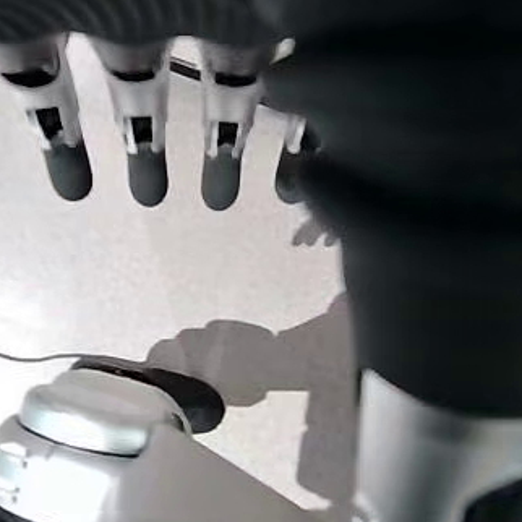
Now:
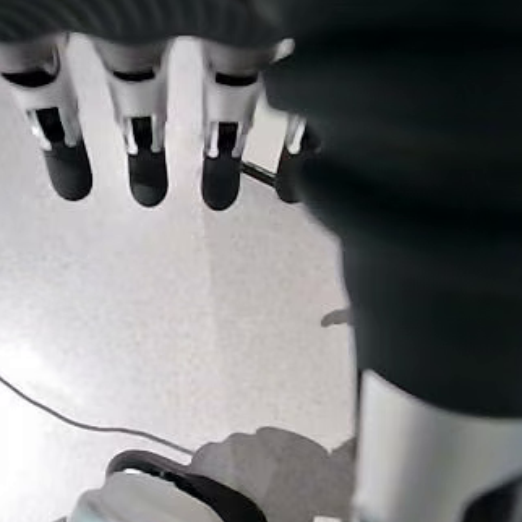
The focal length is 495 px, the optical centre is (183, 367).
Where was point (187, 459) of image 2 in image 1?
[141, 358]
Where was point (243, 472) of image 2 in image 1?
[195, 360]
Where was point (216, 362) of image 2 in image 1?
[152, 264]
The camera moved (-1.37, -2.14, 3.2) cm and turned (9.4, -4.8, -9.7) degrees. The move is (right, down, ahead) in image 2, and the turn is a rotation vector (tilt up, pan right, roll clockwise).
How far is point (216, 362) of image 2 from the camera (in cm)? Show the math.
Same point in image 1: (152, 264)
Lens distortion: small
Corrected for the turn = (152, 264) rotated by (-9.4, 4.8, 9.7) degrees = (204, 346)
Parallax in y = 346 - 362 = -16 px
Pixels from centre = 346 - 367 = -21 px
Depth = (focal length * move down - pixels from centre * move ahead) / parallax = (495 * (-2.14) - (-21) * 3.2) / (-16) = (-1059.3 - (-67.2)) / (-16) = -992.1 / (-16) = 62.0 cm
